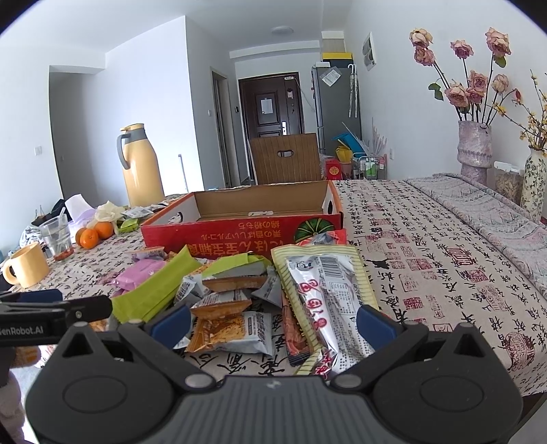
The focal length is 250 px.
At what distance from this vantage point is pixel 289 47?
11.796ft

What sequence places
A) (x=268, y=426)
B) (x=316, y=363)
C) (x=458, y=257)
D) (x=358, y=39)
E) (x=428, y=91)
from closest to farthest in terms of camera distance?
(x=268, y=426)
(x=316, y=363)
(x=458, y=257)
(x=428, y=91)
(x=358, y=39)

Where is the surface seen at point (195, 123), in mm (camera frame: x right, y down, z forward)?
(-955, -1483, 2697)

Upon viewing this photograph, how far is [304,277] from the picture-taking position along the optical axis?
9.08 inches

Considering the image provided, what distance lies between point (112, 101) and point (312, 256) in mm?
3804

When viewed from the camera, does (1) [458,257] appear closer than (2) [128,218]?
Yes

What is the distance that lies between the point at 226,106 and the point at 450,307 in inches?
176.87

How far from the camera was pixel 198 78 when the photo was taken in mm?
2677

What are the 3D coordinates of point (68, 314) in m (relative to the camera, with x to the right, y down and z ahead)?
(-0.134, 0.044, 0.120)

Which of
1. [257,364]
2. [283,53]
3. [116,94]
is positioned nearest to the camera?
[257,364]

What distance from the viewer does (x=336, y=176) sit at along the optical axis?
6.859ft

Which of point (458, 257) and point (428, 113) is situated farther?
point (428, 113)

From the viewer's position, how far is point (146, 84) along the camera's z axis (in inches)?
96.45

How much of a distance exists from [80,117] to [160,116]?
1.577m

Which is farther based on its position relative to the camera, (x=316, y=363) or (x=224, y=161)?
(x=224, y=161)

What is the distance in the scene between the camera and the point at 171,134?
107.79 inches

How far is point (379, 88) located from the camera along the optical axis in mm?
1828

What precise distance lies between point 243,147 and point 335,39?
8.880 ft

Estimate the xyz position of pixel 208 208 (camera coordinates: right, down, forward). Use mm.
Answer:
(-161, -94, 606)

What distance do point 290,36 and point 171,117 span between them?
2606mm

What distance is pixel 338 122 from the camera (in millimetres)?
2905

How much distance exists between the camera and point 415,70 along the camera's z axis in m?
1.073

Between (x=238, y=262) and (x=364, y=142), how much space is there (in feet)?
9.996
